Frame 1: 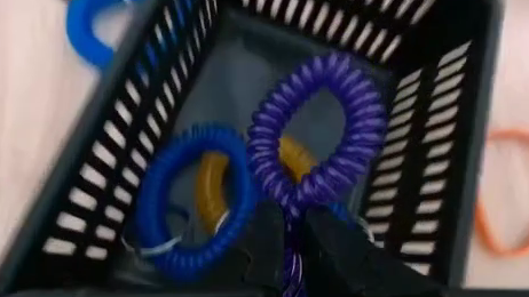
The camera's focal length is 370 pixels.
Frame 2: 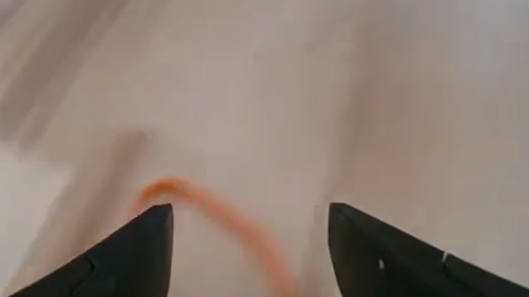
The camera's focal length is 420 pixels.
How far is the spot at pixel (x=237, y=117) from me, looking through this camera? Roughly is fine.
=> It's roughly 17 cm from the lens.
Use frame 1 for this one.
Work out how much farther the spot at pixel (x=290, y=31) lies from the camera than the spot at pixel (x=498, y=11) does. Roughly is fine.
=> I'd say 4 cm.
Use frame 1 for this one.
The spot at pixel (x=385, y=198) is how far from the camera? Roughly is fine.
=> Looks like 14 cm.
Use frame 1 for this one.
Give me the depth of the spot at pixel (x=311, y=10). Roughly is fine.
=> Roughly 16 cm from the viewpoint.
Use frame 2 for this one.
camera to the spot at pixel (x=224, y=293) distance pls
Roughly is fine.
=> Looks like 13 cm.
